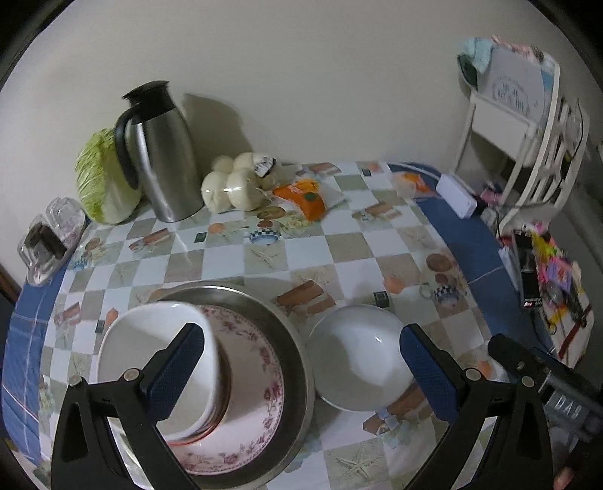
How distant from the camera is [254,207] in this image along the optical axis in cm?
41.3

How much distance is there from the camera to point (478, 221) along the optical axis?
42.1 cm

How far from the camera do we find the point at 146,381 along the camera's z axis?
0.198 feet

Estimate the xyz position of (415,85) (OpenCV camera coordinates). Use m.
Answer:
(0.276, -0.417, 0.388)

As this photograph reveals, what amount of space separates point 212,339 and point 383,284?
0.248 m

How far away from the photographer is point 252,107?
403mm

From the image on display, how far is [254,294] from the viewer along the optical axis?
9.57 inches

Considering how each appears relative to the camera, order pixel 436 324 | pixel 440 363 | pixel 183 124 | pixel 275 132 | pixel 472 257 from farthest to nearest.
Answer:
pixel 275 132, pixel 472 257, pixel 183 124, pixel 436 324, pixel 440 363

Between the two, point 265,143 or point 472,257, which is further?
point 265,143

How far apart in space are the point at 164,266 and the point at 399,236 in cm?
40.3

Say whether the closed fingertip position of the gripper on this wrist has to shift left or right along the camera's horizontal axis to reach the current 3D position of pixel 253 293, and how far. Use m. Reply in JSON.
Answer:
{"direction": "left", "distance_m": 0.051}

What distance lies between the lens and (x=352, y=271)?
1.085ft

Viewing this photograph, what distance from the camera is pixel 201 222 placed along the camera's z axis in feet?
1.326

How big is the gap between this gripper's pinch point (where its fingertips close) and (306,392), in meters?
0.091

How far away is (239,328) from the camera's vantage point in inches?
9.04

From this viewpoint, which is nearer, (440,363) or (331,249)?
(440,363)

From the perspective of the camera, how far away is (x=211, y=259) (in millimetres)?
344

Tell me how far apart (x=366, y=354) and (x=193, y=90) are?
0.551m

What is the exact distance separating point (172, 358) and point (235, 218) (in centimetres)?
35.5

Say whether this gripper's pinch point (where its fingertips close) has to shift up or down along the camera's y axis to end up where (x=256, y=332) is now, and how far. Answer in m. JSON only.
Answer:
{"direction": "down", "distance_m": 0.037}

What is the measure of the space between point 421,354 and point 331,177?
1.525ft

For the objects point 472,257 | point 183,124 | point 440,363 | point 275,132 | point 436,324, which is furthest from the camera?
point 275,132

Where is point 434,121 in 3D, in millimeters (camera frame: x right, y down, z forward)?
(356, -367, 461)

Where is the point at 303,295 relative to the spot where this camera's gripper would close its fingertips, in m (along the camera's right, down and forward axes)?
(0.005, 0.014, 0.177)

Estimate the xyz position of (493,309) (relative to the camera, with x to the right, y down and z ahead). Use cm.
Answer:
(32.2, 8.4, 27.9)

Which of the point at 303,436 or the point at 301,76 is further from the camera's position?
the point at 301,76

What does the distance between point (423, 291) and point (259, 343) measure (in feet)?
0.797
